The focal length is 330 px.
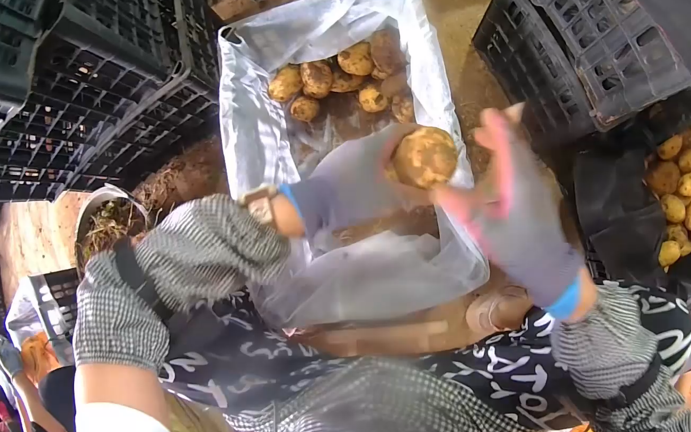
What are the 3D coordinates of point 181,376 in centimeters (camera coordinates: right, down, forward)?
(-21.5, 20.1, 34.1)

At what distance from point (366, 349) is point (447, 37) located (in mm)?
806

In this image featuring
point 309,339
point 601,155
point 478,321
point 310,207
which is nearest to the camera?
point 310,207

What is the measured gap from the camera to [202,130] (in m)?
0.82

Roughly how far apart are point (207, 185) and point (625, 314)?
0.91 m

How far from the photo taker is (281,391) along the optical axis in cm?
40.6

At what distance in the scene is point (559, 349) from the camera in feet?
0.75

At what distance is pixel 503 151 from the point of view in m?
0.25

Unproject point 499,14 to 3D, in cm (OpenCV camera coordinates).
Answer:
(30.4, -42.0, 52.5)

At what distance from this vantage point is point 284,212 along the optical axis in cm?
28.5

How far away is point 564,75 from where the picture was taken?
0.43 m

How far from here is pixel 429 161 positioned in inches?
11.62

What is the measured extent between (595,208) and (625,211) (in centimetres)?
6.2

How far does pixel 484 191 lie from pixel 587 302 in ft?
0.43

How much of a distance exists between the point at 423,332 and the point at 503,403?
0.33 metres

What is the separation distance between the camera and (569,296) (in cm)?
21.3

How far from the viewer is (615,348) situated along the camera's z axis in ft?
0.57

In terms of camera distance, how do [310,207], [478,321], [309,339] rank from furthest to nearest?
1. [309,339]
2. [478,321]
3. [310,207]

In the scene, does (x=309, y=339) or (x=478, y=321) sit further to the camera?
(x=309, y=339)

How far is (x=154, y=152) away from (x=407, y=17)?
2.291 feet

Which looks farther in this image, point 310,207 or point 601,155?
point 601,155

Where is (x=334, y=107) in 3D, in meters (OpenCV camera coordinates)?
(-0.031, -0.254, 0.738)

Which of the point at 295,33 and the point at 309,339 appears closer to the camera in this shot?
the point at 295,33
